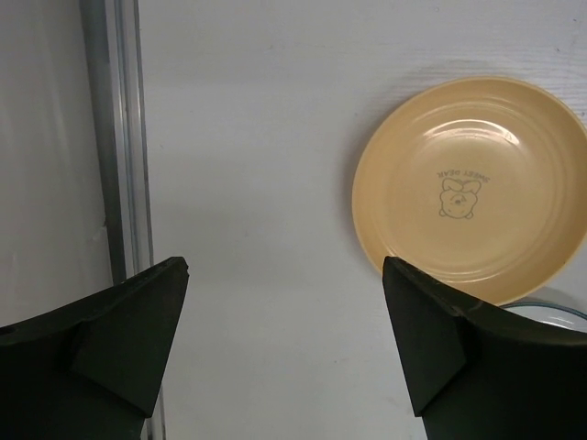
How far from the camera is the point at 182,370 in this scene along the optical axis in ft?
1.335

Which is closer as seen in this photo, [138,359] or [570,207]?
[138,359]

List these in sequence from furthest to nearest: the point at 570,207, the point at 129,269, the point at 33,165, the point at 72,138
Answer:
the point at 129,269 → the point at 72,138 → the point at 33,165 → the point at 570,207

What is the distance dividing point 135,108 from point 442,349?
36.6cm

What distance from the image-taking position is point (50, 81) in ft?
1.153

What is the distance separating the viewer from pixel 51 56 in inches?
13.84

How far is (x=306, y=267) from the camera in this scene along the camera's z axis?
359 mm

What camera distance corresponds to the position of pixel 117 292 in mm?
102

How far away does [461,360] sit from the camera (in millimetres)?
78

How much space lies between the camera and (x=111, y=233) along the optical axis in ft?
1.426

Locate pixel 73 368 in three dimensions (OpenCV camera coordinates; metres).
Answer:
(-0.047, 0.030, 0.075)

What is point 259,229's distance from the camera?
1.169ft

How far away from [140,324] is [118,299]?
0.54 inches

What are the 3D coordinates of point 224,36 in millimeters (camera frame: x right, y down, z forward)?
(-64, -169, 319)

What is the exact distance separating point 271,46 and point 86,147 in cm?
24.1

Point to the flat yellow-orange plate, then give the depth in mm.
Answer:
[468,188], 318 mm

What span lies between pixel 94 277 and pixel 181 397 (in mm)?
174

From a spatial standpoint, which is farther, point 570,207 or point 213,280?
point 213,280
